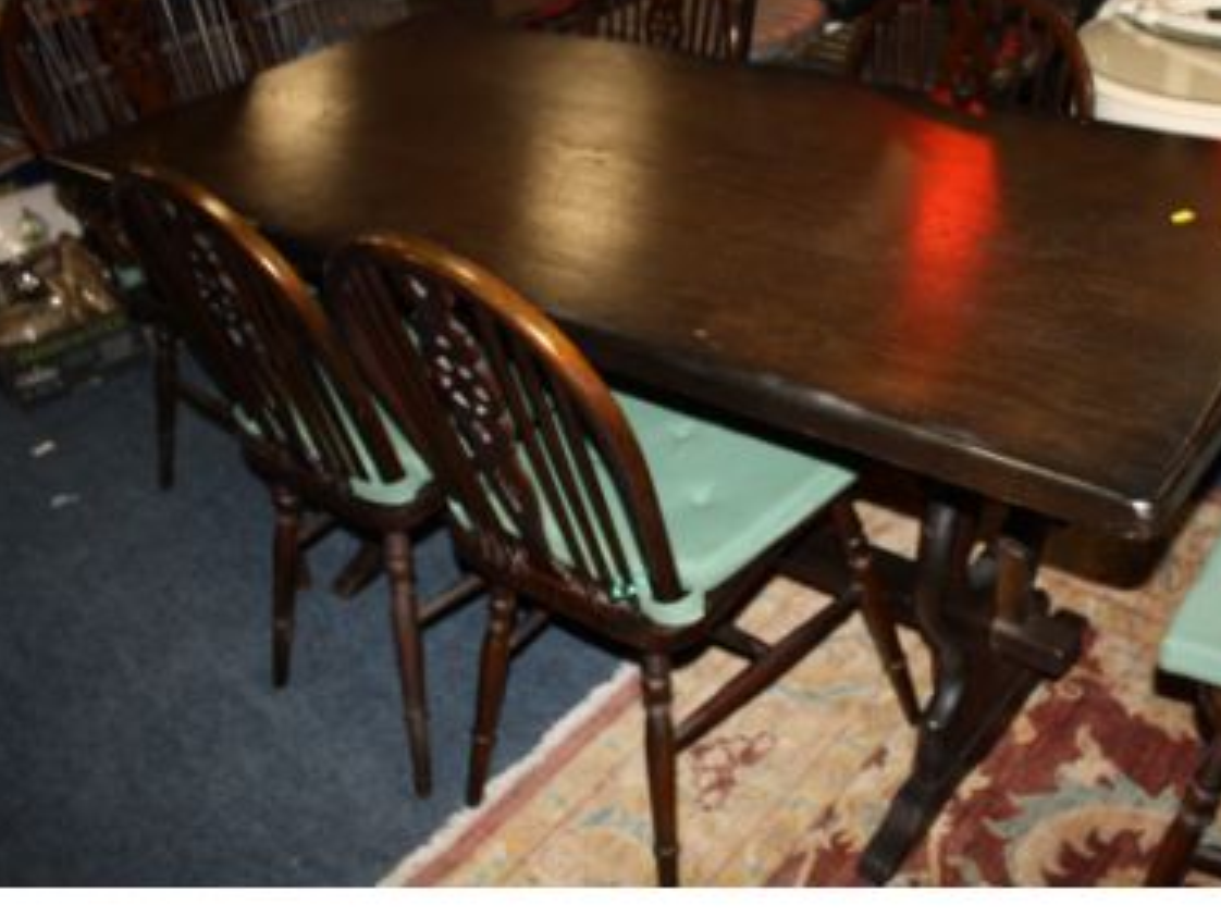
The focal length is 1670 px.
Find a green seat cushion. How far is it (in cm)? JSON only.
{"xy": [723, 497], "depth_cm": 195.2}
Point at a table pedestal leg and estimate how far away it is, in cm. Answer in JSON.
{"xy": [971, 660], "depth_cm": 215.6}
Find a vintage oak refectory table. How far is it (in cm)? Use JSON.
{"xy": [827, 282], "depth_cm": 183.9}
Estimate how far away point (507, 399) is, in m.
1.729
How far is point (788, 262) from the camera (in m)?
1.883
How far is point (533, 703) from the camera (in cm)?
234.4
